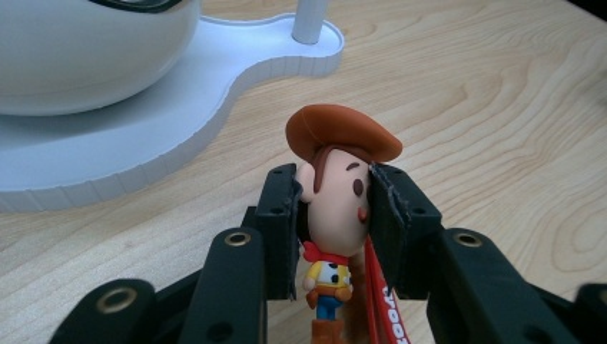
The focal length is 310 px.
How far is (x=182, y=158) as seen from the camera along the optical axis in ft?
0.506

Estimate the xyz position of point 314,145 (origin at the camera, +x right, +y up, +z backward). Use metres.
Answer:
(0.004, 0.010, -0.117)

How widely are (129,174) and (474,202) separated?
18.1 cm

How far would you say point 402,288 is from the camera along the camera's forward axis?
79mm

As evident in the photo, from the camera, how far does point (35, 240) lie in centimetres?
12.4

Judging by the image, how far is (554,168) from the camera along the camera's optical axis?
0.209 meters

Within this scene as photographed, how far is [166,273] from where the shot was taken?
12.6 centimetres

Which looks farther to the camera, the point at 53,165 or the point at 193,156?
the point at 193,156

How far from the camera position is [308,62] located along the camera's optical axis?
8.39 inches

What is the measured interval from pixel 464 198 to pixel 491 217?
1.7 centimetres

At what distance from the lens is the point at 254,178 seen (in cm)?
16.1

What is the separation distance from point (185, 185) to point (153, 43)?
0.064 meters

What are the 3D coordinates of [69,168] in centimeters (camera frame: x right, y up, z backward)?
(-9.9, 0.2, -13.1)

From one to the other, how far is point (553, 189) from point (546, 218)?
0.091 ft

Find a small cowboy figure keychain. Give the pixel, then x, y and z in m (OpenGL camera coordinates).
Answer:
[334, 208], at (0.009, -0.011, -0.095)

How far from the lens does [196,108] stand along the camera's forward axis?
0.165m

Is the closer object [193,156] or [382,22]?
[193,156]
